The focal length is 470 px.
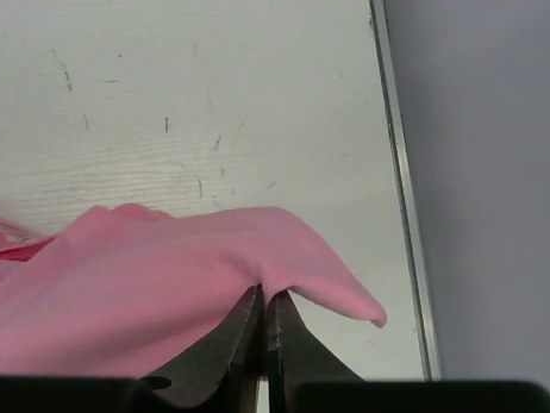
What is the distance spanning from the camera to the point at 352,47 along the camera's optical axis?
45.3 cm

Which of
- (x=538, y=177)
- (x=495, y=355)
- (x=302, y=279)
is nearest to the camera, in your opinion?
(x=302, y=279)

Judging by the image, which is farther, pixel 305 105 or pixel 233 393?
pixel 305 105

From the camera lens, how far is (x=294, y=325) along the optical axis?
0.106 m

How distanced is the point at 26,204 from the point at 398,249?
330mm

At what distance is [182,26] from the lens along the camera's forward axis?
0.410 m

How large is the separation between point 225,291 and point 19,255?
213 mm

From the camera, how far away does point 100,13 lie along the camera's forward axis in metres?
0.392

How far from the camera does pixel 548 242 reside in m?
0.354

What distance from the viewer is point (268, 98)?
42.8cm

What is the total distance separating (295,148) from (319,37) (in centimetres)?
10.7

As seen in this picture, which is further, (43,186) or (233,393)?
(43,186)

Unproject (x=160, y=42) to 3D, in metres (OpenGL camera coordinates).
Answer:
(-0.096, 0.137, -0.404)

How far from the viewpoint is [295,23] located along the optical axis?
439 mm

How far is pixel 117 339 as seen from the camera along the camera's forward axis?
184 mm

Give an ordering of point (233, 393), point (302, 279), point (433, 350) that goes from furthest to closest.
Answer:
point (433, 350) → point (302, 279) → point (233, 393)

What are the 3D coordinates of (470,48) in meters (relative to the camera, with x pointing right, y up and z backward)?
(0.166, 0.134, -0.401)

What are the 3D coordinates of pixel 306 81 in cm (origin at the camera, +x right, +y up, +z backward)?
(2.9, 11.4, -43.8)

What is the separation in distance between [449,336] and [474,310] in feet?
0.194

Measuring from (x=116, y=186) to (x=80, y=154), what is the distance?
0.121 feet

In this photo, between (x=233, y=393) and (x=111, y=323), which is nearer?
(x=233, y=393)

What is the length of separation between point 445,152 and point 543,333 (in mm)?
185

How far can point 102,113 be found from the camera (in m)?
0.388
